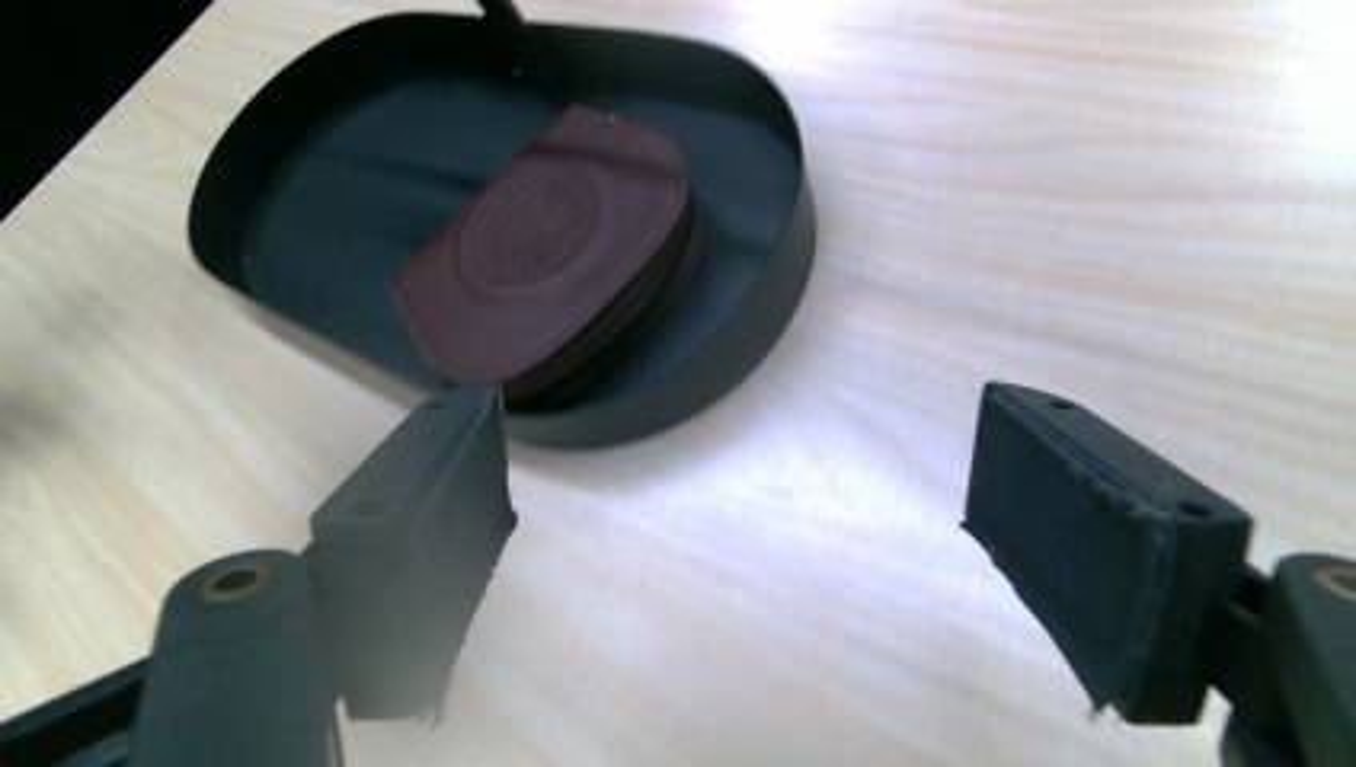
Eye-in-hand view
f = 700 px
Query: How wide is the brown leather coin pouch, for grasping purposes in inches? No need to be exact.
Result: 4 in
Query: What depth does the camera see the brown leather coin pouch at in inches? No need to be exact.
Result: 9 in
